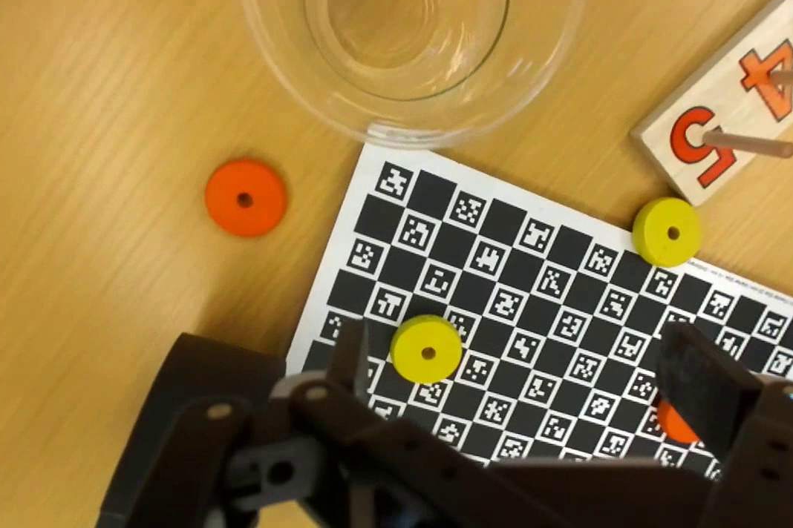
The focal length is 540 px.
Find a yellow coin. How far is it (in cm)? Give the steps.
Pixel: (425, 345)
Opposite edges: (390, 349), (462, 349)
Size in pixels = 462 - 390 = 72 px
Physical size ≈ 3.7 cm
Distance = focal length * physical size / size in pixels = 540 * 3.7 / 72 = 27.8 cm
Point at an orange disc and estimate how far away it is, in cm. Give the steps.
Pixel: (246, 195)
Opposite edges: (209, 180), (282, 216)
Size in pixels = sqrt((282 - 209)^2 + (216 - 180)^2) = 81 px
Physical size ≈ 3.6 cm
Distance = focal length * physical size / size in pixels = 540 * 3.6 / 81 = 24.0 cm
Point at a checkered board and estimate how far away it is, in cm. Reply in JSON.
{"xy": [454, 247], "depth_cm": 27.7}
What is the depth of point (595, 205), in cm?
28.9
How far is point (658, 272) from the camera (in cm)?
29.9
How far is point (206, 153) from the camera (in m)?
0.256
